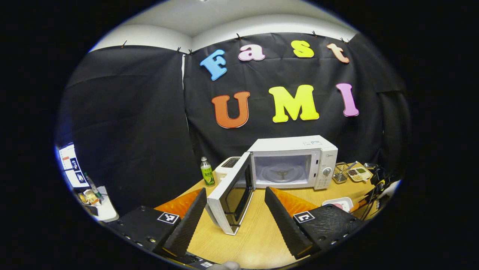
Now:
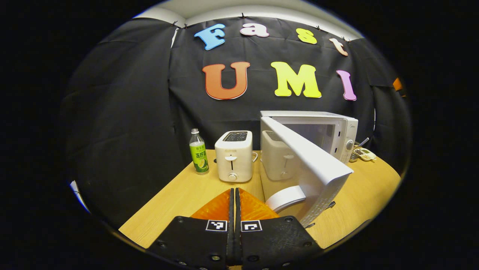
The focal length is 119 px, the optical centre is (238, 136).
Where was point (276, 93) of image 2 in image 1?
[274, 120]
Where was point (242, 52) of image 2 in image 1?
[242, 81]
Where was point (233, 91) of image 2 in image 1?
[237, 120]
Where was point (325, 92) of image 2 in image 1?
[323, 111]
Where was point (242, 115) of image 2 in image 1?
[246, 140]
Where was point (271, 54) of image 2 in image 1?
[268, 79]
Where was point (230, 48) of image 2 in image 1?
[232, 77]
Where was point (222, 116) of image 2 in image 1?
[230, 141]
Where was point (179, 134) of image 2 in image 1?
[197, 155]
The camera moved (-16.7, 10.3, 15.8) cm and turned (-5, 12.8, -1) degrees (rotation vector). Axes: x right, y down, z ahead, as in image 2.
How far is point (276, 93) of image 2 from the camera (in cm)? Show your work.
In image 1: (274, 120)
Lens distortion: too large to triangulate
Depth ≈ 70.1 cm
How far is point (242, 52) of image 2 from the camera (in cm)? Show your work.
In image 1: (242, 81)
Lens distortion: too large to triangulate
Depth ≈ 63.8 cm
